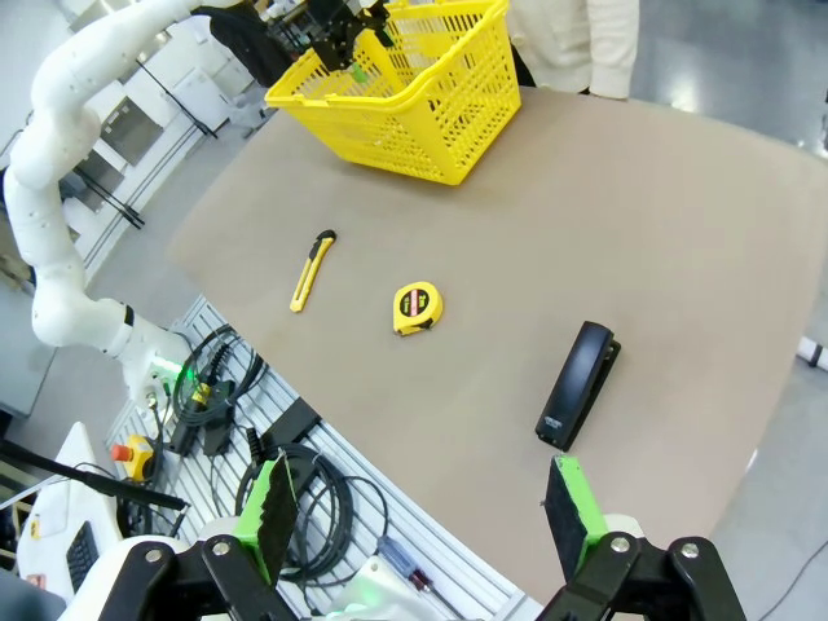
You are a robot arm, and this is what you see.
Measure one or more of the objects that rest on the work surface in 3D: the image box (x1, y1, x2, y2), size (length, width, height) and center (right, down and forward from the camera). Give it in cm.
black stapler: [536, 321, 621, 452], [11.4, 3.4, 5.3], [15.2, 7.2, 40.3] cm
yellow tape measure: [393, 282, 444, 336], [5.9, 5.7, 2.3], [0.9, -0.1, 55.3] cm

